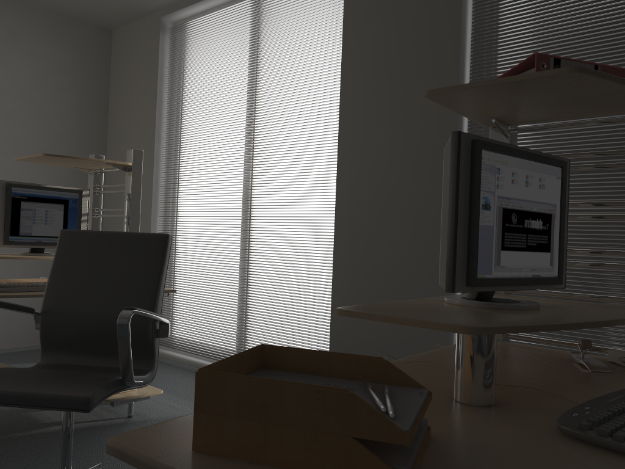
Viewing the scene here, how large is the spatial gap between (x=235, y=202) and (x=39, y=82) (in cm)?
211

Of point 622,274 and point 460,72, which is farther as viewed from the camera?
point 460,72

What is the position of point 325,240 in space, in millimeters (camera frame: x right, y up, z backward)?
(89, -39, -3663)

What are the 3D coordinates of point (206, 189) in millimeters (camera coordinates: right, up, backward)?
(-842, 361, -4302)

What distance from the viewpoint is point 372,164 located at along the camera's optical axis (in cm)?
322

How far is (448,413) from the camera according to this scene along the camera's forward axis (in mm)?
998

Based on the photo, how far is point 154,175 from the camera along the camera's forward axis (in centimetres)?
469

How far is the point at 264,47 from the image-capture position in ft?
13.0

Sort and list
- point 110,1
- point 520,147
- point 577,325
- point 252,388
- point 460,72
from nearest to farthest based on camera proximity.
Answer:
point 252,388
point 577,325
point 520,147
point 460,72
point 110,1

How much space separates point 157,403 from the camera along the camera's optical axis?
335cm

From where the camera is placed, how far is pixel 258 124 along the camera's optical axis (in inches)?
157

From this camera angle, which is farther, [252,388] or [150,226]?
[150,226]

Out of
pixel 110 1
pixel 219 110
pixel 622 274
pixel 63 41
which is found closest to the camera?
pixel 622 274

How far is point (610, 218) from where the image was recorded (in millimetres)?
1653

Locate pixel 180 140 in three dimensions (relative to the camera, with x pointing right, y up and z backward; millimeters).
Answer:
(-1159, 827, -4748)

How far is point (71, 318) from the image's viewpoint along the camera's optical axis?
7.15 feet

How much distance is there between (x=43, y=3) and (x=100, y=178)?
208cm

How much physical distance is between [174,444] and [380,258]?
2.45 meters

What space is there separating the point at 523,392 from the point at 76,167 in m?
3.20

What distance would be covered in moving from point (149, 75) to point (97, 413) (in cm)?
295

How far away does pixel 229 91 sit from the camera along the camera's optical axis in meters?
4.36

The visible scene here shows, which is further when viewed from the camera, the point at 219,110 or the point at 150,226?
the point at 150,226

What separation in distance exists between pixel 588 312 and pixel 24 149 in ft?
15.2
